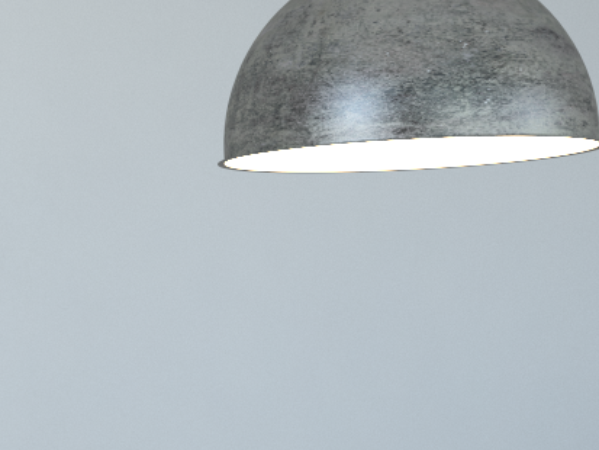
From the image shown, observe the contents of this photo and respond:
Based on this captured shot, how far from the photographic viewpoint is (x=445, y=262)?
21.6 ft

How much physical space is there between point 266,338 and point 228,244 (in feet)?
1.54

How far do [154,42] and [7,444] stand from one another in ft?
5.80

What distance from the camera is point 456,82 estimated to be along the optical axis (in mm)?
1756

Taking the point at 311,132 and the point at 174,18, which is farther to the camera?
the point at 174,18

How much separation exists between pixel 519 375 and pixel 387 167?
15.8ft

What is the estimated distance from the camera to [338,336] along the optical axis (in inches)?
238

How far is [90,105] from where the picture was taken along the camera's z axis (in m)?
5.15

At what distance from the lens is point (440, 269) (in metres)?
6.55

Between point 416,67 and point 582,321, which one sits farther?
point 582,321

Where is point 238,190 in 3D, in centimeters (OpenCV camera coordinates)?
(-27, -15, 566)

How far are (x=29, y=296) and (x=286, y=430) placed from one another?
146 cm

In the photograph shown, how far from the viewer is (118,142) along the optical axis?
206 inches

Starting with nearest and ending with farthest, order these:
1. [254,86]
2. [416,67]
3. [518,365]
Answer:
[416,67]
[254,86]
[518,365]

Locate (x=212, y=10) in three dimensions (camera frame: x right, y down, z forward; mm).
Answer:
(-379, -926, 5610)

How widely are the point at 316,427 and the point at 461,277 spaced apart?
4.12 ft

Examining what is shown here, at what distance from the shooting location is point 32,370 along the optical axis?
193 inches

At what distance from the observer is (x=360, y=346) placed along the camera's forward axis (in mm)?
6126

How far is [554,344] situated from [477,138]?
5075 millimetres

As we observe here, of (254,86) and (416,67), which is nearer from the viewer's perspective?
(416,67)

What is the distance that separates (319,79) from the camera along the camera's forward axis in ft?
5.89

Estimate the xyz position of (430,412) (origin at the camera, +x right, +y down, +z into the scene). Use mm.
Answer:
(652, 942, 6442)

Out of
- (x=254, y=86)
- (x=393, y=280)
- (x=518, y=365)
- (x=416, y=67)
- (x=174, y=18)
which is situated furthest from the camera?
(x=518, y=365)
